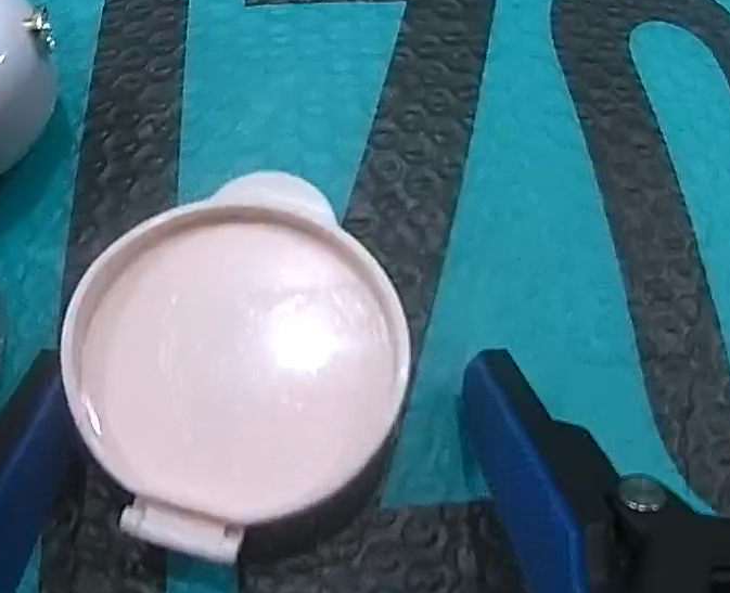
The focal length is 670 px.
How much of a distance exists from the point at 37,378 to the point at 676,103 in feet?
0.561

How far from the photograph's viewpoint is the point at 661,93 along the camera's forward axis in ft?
0.559

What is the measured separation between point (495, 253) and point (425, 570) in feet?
0.226

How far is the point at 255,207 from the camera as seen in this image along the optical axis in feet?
0.395

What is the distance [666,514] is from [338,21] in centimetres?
14.2

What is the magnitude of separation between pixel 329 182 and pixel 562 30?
0.085 m

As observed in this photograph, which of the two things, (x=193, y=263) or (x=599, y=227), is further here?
(x=599, y=227)

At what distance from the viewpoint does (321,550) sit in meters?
0.120

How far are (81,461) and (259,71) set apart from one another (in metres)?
0.101

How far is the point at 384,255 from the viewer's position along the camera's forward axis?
0.474 ft

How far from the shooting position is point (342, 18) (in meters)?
0.168

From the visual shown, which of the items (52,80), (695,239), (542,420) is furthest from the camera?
(695,239)

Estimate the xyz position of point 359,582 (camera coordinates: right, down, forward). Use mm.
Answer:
(0, 54, 118)

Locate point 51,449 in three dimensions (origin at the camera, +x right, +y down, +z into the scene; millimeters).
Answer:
(-50, 27, 101)

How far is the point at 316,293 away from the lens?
119mm

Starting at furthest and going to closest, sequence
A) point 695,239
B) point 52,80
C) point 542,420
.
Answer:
point 695,239, point 52,80, point 542,420

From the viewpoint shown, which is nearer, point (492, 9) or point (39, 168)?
point (39, 168)

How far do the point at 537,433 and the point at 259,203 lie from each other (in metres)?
0.063

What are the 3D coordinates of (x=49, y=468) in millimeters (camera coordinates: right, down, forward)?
(-50, 30, 99)

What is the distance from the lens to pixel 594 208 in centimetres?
15.4

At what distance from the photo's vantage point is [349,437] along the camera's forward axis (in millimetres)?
110

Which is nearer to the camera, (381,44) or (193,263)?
(193,263)

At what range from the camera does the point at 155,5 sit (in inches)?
6.45
